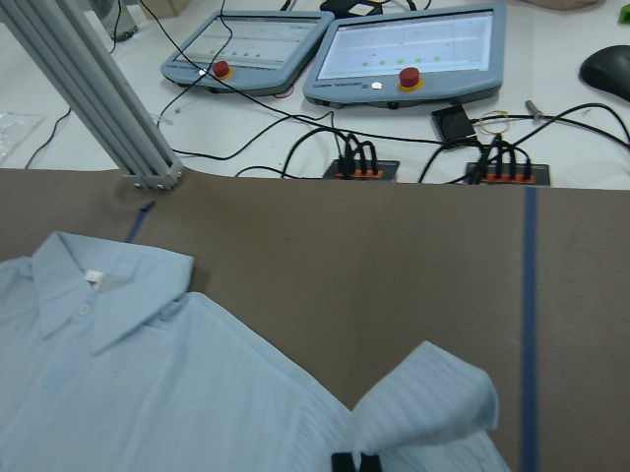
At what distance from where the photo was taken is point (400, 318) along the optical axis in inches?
14.42

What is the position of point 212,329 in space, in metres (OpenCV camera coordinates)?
(-0.092, 0.085, 0.403)

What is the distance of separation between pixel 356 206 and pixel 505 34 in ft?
1.43

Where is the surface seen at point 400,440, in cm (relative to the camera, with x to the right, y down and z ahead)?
(3.6, 8.8, 19.5)

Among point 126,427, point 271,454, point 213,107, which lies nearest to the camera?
point 271,454

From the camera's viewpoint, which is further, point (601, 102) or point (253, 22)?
point (253, 22)

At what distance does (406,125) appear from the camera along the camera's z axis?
26.04 inches

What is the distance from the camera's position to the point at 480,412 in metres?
0.20

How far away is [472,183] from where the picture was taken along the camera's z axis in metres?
0.52

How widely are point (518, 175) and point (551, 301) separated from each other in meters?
0.22

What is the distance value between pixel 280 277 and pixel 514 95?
0.45m

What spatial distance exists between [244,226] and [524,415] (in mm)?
299

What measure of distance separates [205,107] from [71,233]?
37.9 cm

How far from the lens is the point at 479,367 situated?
0.33 m

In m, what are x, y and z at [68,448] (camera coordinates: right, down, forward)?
(-0.200, 0.173, 0.366)

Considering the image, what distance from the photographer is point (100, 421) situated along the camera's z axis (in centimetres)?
37.4

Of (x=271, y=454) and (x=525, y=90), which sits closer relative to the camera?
(x=271, y=454)

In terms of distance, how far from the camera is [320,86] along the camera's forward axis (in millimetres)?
723

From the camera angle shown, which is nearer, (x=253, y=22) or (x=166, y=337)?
(x=166, y=337)

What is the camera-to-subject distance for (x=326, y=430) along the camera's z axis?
12.87 inches

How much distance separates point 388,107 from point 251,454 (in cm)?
52.3

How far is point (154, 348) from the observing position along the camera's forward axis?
15.97 inches

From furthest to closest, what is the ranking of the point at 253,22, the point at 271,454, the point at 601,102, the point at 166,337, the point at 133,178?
the point at 253,22 → the point at 601,102 → the point at 133,178 → the point at 166,337 → the point at 271,454
